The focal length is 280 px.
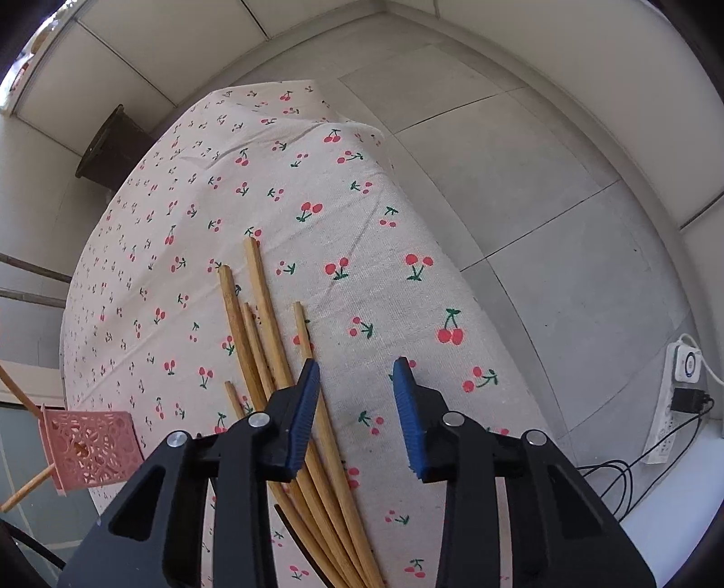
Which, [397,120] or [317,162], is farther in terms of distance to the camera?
[397,120]

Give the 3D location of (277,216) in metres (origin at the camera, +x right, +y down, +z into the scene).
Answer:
(-0.051, -0.053, 0.169)

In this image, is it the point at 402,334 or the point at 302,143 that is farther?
the point at 302,143

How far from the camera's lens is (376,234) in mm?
147

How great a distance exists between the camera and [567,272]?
33.5 centimetres

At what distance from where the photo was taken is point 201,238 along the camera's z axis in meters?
0.183

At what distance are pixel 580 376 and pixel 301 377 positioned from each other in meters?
0.412

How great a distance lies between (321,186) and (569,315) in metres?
0.383

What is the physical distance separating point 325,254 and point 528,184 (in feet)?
1.357

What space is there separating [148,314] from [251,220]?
5.06 inches

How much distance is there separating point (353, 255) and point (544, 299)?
337mm

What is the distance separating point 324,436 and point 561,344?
1.203 feet

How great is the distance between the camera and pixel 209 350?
164 millimetres

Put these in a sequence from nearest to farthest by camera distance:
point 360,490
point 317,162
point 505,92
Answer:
point 360,490 → point 317,162 → point 505,92

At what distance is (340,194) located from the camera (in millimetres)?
159

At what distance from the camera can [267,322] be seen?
0.494 feet

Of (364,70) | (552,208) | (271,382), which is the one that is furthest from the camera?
(364,70)

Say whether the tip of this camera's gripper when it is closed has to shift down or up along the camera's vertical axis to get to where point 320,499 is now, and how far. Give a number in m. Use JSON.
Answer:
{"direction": "down", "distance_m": 0.074}

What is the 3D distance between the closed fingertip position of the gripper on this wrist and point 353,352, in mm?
13

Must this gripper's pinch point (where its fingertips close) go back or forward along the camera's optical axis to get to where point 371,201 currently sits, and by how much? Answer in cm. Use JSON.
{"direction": "forward", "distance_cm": 2.3}

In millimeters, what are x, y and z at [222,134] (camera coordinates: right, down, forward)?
(-124, -152, 202)

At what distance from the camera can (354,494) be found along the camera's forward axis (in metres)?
0.121

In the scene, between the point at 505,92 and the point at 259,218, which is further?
the point at 505,92

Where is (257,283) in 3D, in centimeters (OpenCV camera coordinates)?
(-5.9, -0.9, 15.7)

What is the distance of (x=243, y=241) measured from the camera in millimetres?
165

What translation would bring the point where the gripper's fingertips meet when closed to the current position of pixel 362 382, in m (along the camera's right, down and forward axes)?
(0.001, 0.004, 0.003)

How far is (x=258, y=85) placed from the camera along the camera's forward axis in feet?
0.804
